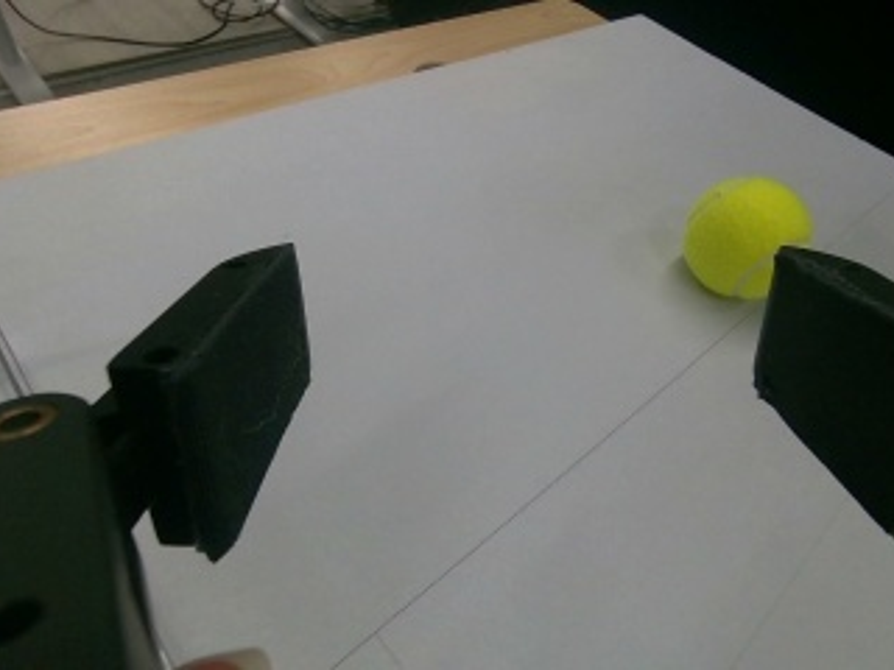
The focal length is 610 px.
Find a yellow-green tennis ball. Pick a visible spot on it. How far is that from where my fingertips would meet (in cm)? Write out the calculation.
Where the fingertips would meet: pixel (521, 309), depth ≈ 10.8 cm
Yellow-green tennis ball: pixel (752, 216), depth ≈ 30.9 cm
Forward = object depth − fingertip depth = 30.9 − 10.8 = 20.1 cm
Right of the fingertips ≈ 12.7 cm
Down from the fingertips ≈ -5.6 cm
Straight-line distance = √(forward² + right² + down²) = √(20.1² + 12.7² + (-5.6)²) = 24.4 cm
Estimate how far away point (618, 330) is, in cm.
31.8
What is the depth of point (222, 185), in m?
0.336
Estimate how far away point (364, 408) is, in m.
0.258
